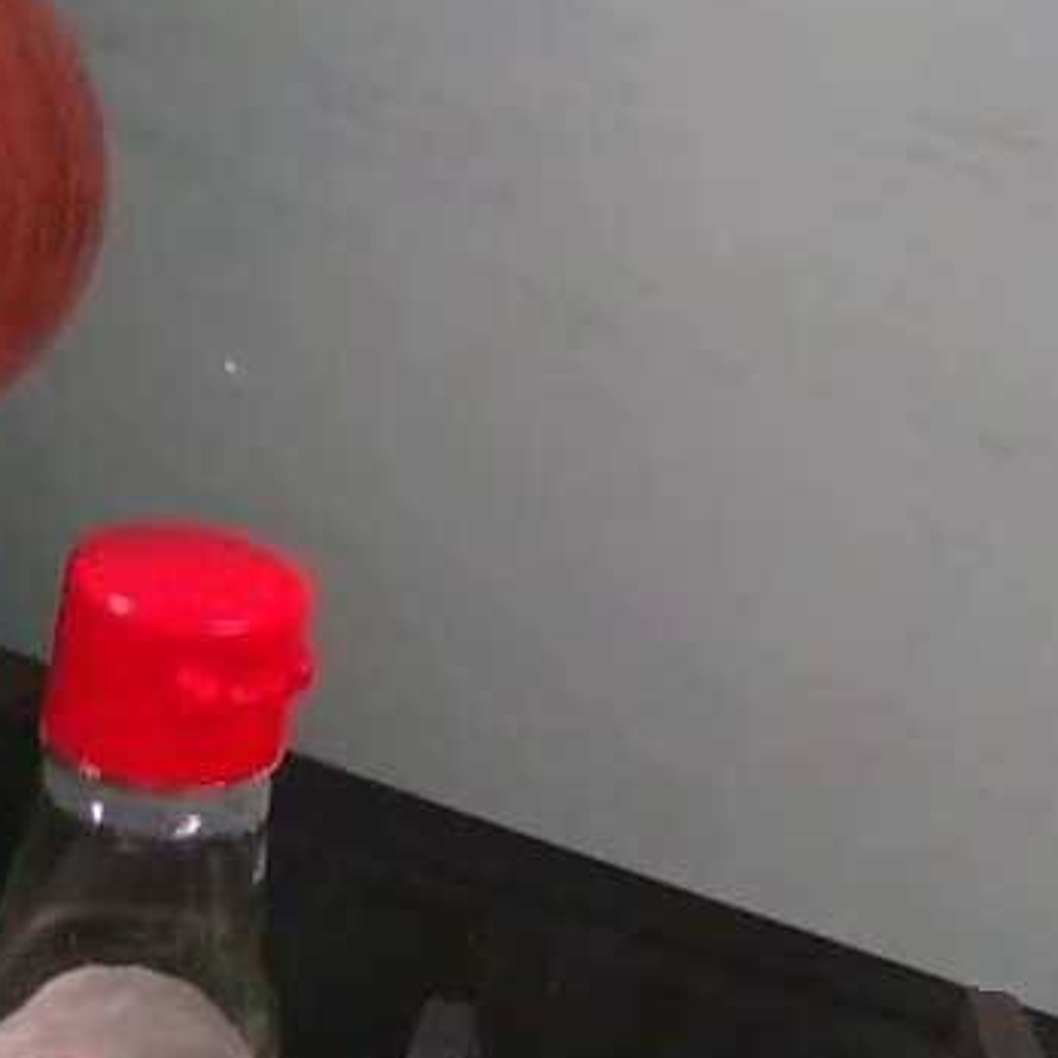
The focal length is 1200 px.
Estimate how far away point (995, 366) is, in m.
0.624
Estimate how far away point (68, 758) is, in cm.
14.3
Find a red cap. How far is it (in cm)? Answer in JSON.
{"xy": [183, 661], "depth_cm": 13.4}
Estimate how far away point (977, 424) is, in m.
0.635
